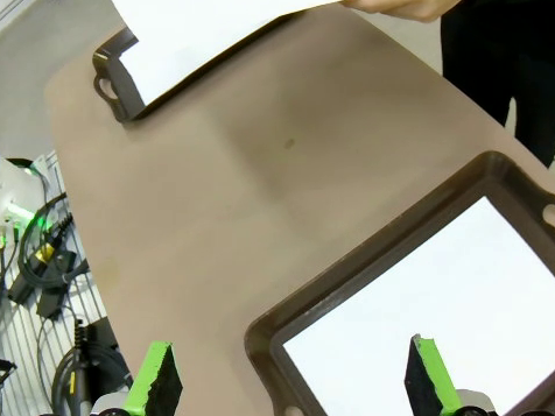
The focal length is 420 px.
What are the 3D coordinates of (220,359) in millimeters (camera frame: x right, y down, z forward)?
(-70, 184, 491)

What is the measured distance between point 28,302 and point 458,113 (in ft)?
2.967

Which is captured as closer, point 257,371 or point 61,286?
point 257,371

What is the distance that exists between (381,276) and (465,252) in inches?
4.03

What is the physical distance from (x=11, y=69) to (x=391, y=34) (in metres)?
2.819

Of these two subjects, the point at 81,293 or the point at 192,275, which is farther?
the point at 81,293

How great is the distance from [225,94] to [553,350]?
23.35 inches

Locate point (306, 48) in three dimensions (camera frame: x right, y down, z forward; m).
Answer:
(0.046, -0.265, 0.667)

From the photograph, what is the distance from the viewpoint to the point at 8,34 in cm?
313.5

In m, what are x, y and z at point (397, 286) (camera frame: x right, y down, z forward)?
(0.135, 0.088, 0.459)

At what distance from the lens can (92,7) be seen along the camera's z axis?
271.3 centimetres

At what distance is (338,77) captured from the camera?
0.619m

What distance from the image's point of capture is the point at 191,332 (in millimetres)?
516

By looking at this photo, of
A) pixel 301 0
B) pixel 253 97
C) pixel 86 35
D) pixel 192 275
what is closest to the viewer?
pixel 301 0

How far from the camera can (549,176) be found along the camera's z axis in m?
0.449

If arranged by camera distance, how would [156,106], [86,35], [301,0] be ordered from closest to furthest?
[301,0] → [156,106] → [86,35]

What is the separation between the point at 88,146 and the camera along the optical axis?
72.9 cm

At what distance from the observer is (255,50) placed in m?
0.697

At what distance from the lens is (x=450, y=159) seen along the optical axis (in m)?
0.512

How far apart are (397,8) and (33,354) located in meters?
0.890

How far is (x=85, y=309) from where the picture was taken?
2.450ft

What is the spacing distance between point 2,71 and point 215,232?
331.9 cm

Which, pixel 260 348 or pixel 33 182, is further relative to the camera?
pixel 33 182
